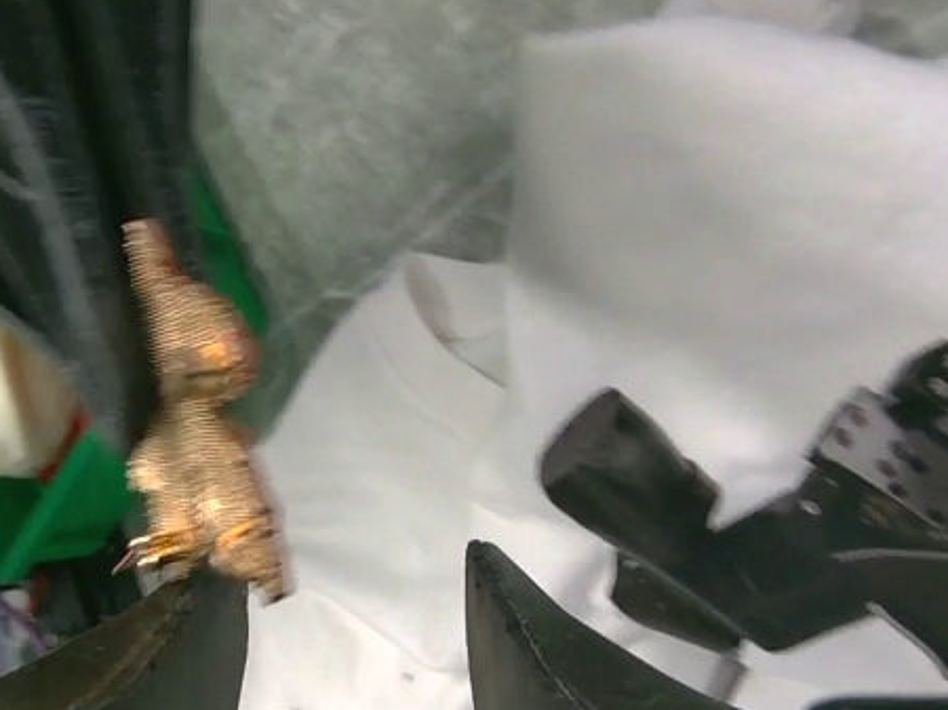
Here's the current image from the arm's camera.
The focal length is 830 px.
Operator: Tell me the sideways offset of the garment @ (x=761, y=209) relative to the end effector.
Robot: 7.2 centimetres to the right
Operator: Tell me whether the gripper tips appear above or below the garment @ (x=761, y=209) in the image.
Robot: Below
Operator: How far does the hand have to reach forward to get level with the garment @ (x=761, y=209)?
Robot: About 4.5 centimetres
